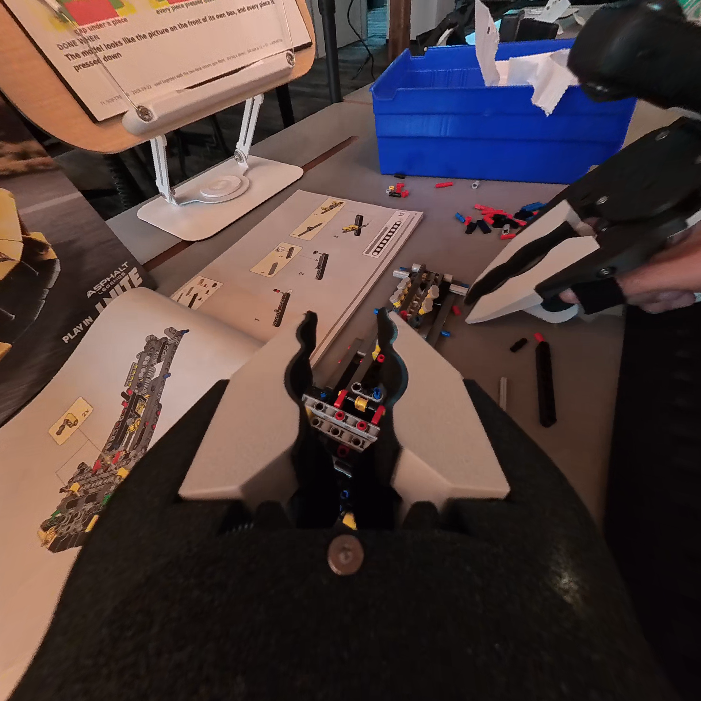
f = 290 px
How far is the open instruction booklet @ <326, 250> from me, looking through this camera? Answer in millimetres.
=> ~343 mm.
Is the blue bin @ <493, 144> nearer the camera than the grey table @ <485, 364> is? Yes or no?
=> No.
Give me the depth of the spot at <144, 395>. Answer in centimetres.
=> ~23.1 cm.
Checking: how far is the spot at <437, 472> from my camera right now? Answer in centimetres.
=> ~6.7 cm.
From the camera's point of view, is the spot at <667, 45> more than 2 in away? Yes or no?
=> Yes.
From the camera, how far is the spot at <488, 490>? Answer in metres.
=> ~0.064 m.
